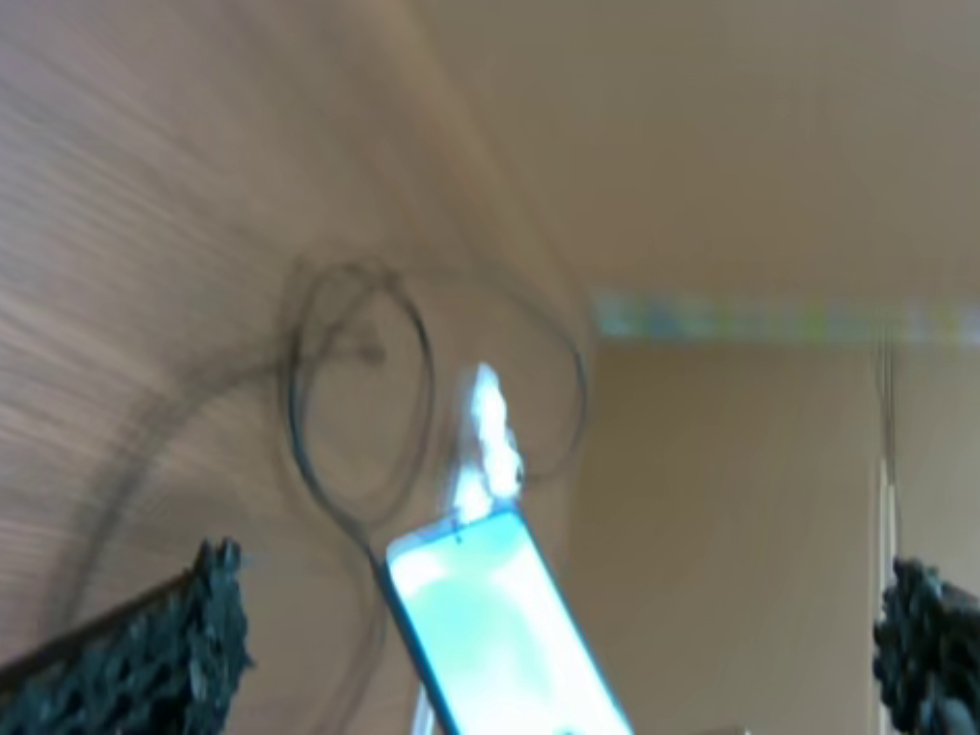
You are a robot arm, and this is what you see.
- how far to the phone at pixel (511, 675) from the fingertips
[A] 2.3 centimetres
[B] 9.6 centimetres
[C] 4.7 centimetres
[D] 19.7 centimetres
- D
